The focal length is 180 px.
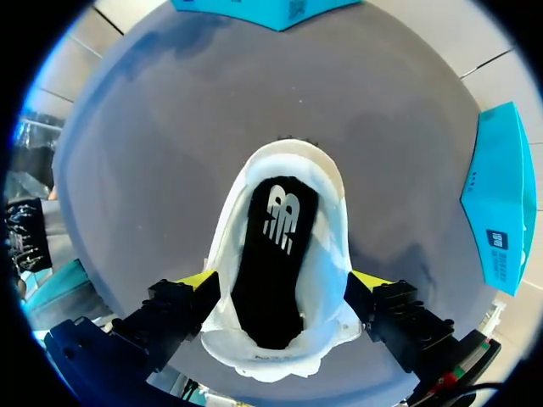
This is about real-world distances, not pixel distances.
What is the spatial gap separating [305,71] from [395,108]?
136 millimetres

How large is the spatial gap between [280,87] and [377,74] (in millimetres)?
152

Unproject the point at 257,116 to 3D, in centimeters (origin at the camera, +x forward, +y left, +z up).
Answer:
(18.8, 3.1, 10.7)

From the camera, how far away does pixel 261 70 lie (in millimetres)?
183

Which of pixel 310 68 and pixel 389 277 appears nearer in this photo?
pixel 310 68

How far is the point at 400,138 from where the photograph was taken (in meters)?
0.190

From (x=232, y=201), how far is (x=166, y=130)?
0.178 meters

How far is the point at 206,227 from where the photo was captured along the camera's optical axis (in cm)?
19.6

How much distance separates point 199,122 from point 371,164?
8.56 inches

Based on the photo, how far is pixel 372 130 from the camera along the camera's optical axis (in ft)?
0.622

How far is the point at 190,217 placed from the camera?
19.6cm

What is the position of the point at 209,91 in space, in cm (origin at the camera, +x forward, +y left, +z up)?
(18.4, 9.7, 15.4)

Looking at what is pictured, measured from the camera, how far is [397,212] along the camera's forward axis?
0.646ft

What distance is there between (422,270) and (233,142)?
12.65 inches

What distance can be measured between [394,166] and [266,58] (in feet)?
0.739

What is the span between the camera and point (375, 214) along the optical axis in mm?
197

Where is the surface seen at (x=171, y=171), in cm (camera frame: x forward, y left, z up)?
(19.1, 14.2, 4.7)

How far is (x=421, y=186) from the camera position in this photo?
0.639ft

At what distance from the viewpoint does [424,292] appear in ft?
0.680
